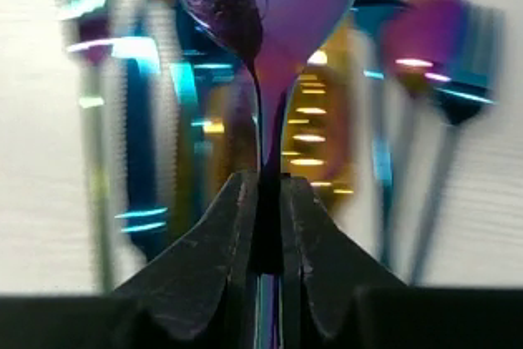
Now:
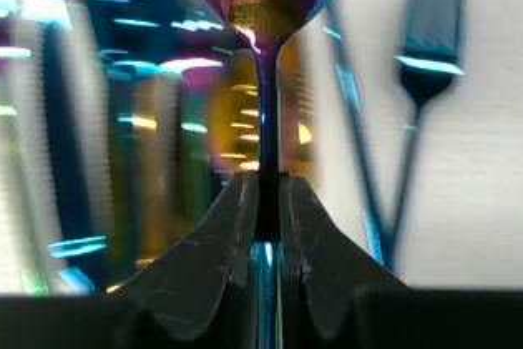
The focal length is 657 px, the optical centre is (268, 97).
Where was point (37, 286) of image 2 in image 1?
[97, 253]
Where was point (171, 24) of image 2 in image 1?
hidden
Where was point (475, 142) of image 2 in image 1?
[505, 166]
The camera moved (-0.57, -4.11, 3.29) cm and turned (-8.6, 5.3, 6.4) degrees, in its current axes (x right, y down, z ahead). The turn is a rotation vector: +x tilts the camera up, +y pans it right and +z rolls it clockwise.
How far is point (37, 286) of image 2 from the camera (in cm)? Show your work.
In image 1: (97, 253)
Lens distortion: small
Without the rotation = (97, 253) rotated by (8.6, -5.3, -6.4) degrees = (49, 176)
Parallax in y = 176 - 286 = -110 px
Pixels from centre = 176 - 97 = 79 px
Depth = (focal length × move down - pixels from centre × move ahead) / parallax = (657 × (-4.11) - 79 × 3.29) / (-110) = (-2700.27 - 259.91) / (-110) = -2960.18 / (-110) = 26.9 cm
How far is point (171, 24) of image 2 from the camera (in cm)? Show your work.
In image 1: hidden, so can't triangulate
Estimated depth ≈ 25.4 cm
